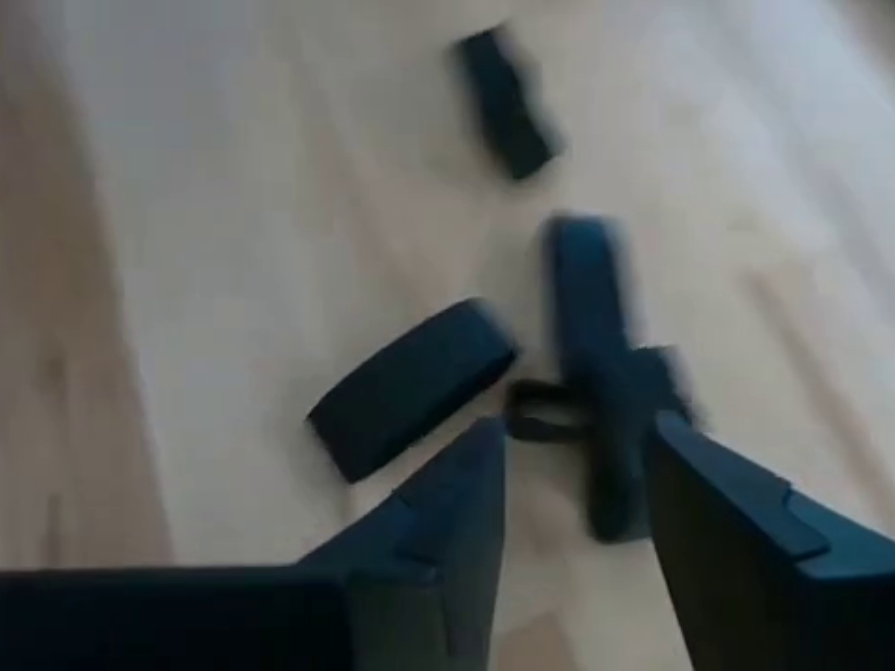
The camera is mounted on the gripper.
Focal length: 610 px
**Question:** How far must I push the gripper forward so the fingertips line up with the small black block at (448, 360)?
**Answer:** roughly 4.9 centimetres

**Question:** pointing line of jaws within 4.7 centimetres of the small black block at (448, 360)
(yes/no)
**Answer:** yes

